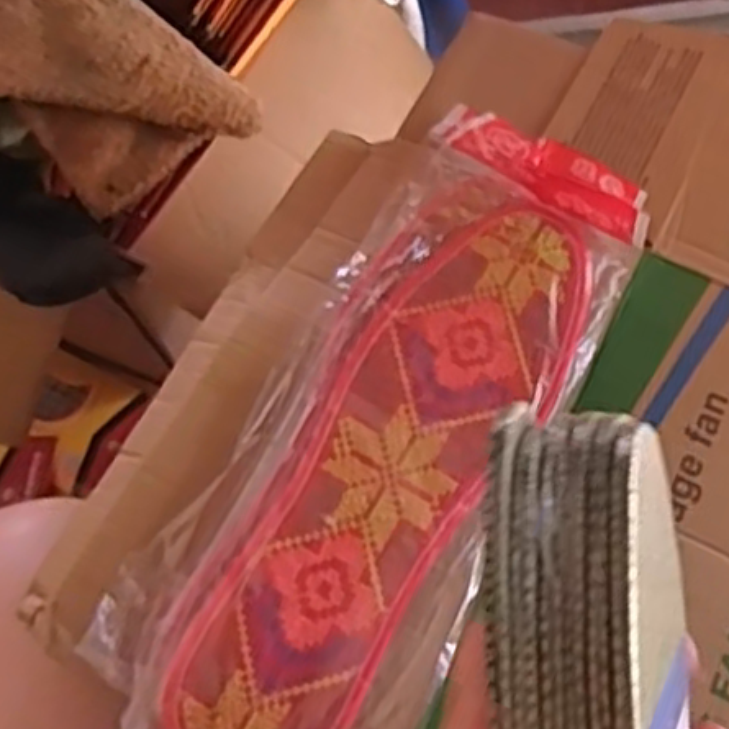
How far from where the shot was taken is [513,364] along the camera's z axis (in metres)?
0.43

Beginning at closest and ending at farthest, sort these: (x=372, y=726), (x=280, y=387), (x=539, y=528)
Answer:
(x=539, y=528)
(x=372, y=726)
(x=280, y=387)

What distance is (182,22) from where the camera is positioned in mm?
719

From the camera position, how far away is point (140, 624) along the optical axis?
41.0cm

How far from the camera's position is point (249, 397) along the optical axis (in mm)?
437

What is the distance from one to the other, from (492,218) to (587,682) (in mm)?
231

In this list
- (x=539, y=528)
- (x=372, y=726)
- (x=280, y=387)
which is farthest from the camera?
(x=280, y=387)

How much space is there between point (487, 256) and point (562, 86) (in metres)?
0.13

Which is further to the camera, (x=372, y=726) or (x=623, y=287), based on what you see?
(x=623, y=287)

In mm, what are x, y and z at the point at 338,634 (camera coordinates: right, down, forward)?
(-8, 97, 397)

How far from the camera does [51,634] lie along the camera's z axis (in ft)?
1.33

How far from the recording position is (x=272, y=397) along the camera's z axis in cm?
43.5

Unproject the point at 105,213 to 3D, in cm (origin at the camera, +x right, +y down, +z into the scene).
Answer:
(-16.7, -10.0, 66.2)

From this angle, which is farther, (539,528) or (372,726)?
(372,726)

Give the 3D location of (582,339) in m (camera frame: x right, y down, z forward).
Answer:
(0.096, -0.011, 0.435)

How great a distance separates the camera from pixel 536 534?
0.27 m

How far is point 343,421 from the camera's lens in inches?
16.46

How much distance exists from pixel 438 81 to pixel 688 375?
0.20m

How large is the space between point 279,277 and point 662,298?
0.18 meters

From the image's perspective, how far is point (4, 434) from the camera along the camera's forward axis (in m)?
0.80

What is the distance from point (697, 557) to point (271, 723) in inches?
6.96

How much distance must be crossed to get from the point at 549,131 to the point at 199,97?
26.2 cm
